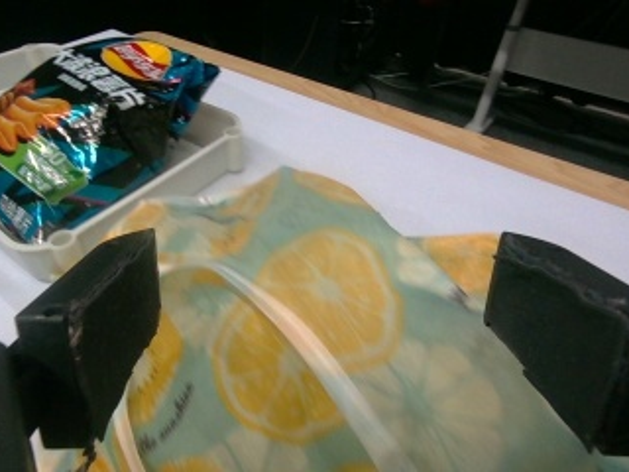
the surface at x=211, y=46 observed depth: 162 centimeters.
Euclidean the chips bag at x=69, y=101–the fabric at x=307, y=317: 27 centimeters.
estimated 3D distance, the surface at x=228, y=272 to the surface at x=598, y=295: 11 centimeters.
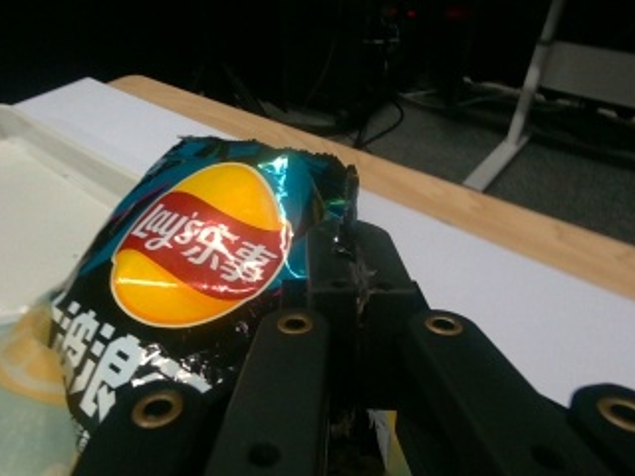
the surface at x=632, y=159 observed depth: 157 centimeters.
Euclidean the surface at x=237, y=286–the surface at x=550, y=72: 160 centimeters.
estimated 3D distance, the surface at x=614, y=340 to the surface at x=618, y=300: 4 centimeters.
